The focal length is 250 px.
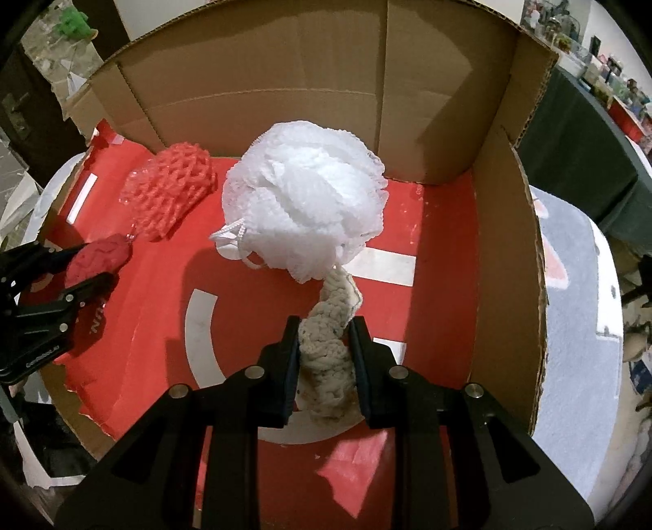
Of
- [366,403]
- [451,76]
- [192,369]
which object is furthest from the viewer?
[192,369]

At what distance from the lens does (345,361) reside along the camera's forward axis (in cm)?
9.6

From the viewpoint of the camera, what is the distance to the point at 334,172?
10.8cm

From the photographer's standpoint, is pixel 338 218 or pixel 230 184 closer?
pixel 338 218

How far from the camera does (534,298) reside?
0.064m

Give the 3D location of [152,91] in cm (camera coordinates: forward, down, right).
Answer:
(13.8, -14.1, -14.3)

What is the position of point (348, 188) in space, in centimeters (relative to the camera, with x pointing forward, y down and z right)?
(11.0, -3.3, 1.1)

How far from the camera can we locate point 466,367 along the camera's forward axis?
99mm

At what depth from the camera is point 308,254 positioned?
4.67 inches

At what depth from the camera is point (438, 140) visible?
0.135m

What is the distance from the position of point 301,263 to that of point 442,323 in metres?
0.083

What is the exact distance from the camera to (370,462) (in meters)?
0.104

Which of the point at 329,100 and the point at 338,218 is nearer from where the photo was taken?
the point at 338,218

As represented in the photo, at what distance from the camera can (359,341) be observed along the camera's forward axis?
0.312 feet

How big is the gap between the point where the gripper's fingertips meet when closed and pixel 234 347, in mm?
56

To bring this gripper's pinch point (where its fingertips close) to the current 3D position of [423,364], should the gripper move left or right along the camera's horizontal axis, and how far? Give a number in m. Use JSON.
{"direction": "right", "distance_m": 0.053}

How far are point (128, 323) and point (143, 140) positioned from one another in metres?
0.188

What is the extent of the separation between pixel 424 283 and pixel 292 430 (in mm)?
115

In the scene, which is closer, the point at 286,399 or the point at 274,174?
the point at 286,399

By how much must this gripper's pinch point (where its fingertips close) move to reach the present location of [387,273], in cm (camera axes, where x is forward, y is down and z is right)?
(2.2, -2.9, 3.8)

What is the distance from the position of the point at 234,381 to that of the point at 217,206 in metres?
0.146

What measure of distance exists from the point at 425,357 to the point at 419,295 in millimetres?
38

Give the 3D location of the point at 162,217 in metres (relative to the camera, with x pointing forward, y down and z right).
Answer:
(0.149, -0.030, -0.113)

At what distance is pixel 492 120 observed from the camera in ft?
0.345

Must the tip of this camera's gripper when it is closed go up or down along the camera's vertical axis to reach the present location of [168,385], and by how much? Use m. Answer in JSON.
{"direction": "down", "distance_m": 0.045}

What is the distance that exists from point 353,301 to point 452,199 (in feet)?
0.355

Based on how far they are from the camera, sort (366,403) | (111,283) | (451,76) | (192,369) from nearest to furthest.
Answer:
(366,403)
(451,76)
(192,369)
(111,283)
